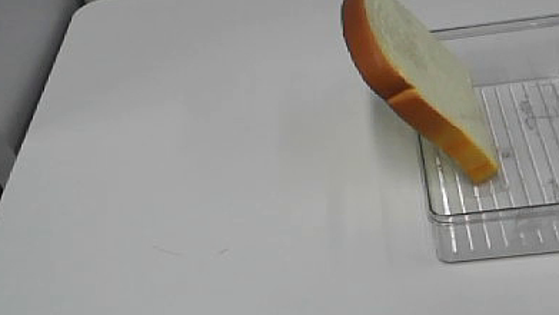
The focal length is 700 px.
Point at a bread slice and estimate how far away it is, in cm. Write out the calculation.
Pixel: (402, 62)
Endpoints: (342, 4), (496, 151)
Apparent size = sqrt((496 - 342)**2 + (151 - 4)**2) = 213 px
Physical size ~ 14.4 cm
Distance from the camera = focal length * physical size / apparent size = 700 * 14.4 / 213 = 47.3 cm
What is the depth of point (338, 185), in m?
0.503
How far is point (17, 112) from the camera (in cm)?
59.2
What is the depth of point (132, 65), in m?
0.620
